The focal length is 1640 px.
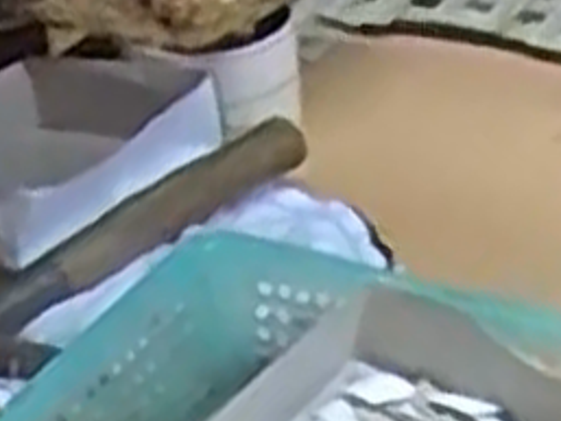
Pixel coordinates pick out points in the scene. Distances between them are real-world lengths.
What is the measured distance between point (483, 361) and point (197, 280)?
108mm

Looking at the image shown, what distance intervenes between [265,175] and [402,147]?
0.235ft

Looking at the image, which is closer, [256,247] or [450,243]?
[256,247]

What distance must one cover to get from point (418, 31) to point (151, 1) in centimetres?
16.3

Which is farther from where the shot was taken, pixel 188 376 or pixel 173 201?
pixel 173 201

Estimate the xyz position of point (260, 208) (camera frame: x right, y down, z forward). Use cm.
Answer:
(-0.9, -0.1, 73.2)

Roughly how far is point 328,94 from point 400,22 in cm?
7.6

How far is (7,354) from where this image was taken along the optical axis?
0.655 meters

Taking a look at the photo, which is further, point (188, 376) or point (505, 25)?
point (505, 25)

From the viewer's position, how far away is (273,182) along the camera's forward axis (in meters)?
0.736

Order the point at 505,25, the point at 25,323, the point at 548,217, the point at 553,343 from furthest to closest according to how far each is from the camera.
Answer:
the point at 505,25, the point at 548,217, the point at 25,323, the point at 553,343

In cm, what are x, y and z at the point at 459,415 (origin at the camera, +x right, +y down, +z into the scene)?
(5.9, 6.8, 56.3)

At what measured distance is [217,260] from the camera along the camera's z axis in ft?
1.990

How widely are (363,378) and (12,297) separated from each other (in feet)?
0.511

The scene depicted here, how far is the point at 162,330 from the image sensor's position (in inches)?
23.51

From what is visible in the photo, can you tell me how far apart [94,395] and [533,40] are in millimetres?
367

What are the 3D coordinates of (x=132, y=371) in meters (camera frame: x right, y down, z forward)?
(-0.053, 0.058, 0.586)

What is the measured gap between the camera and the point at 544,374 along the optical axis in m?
0.559

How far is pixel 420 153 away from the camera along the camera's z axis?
0.763 m

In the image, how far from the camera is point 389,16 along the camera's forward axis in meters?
0.879

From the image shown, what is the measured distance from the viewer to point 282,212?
73.4 centimetres

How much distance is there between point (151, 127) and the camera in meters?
0.691

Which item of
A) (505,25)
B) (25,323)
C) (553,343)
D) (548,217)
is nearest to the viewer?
(553,343)
